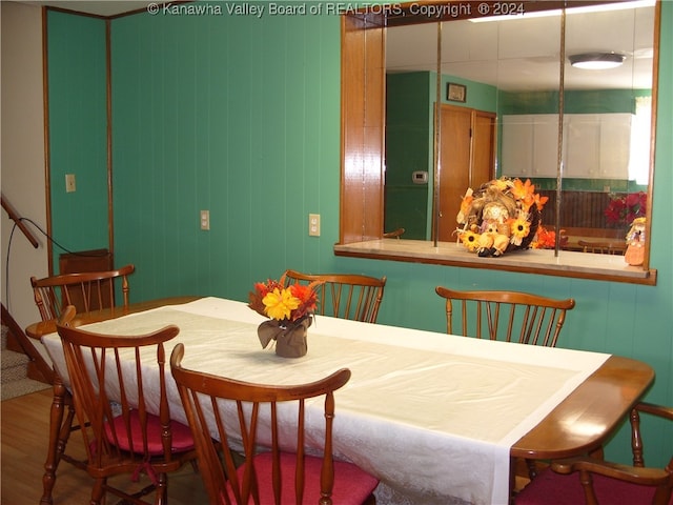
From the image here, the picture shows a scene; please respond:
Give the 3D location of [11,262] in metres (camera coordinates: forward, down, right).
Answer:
(4.68, 0.06, -2.04)

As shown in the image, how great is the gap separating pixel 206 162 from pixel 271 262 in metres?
0.73

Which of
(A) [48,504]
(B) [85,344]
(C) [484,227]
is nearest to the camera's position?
(B) [85,344]

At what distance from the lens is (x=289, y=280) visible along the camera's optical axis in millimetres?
3855

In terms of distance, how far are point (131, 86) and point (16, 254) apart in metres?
1.26

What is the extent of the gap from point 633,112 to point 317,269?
168 centimetres

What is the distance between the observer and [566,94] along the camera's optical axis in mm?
3162

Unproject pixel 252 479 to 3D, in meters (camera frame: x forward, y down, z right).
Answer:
(1.79, 0.54, -0.20)

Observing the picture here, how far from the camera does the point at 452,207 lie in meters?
3.55

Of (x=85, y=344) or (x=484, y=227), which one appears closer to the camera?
(x=85, y=344)

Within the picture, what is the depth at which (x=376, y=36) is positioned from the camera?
3.74 meters

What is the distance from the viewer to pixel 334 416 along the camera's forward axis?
186 centimetres

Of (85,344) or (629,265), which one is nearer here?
(85,344)

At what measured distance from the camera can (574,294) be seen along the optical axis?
3049 millimetres

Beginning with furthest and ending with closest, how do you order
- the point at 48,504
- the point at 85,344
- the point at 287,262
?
the point at 287,262
the point at 48,504
the point at 85,344

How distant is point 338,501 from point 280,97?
2.44 meters

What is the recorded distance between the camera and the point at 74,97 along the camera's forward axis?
4.53 m

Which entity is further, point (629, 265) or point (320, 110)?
point (320, 110)

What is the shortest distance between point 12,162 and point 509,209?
308 cm

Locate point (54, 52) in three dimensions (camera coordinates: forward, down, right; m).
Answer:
(4.41, -1.19, -1.67)

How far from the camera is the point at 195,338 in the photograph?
267cm

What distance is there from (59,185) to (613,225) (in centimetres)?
317

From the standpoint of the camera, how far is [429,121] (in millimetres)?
3611
